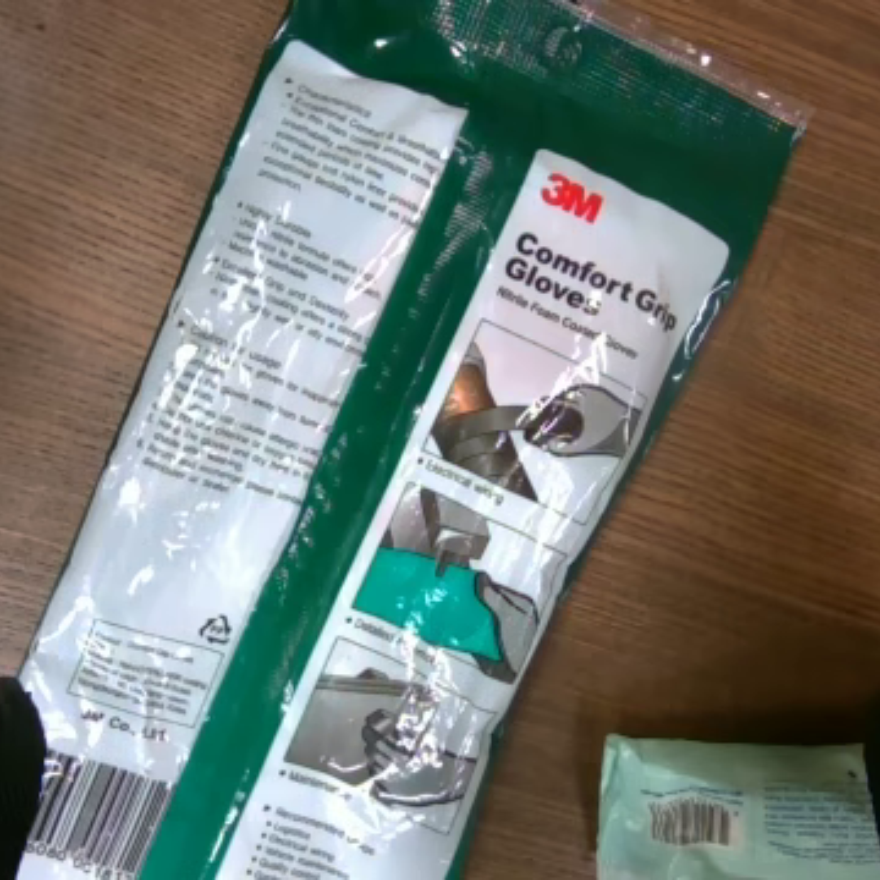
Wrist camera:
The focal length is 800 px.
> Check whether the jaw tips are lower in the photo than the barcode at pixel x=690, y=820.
No.
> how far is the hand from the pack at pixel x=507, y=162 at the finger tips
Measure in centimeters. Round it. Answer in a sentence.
Distance from the claw tips to the pack at pixel x=507, y=162 is estimated at 16 cm.
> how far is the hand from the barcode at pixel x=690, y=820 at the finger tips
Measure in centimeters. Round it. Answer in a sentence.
Distance from the claw tips to the barcode at pixel x=690, y=820 is estimated at 17 cm.
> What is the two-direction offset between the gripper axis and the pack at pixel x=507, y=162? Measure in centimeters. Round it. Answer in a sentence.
The in-plane displacement from the gripper axis to the pack at pixel x=507, y=162 amounts to 1 cm to the right and 5 cm up.
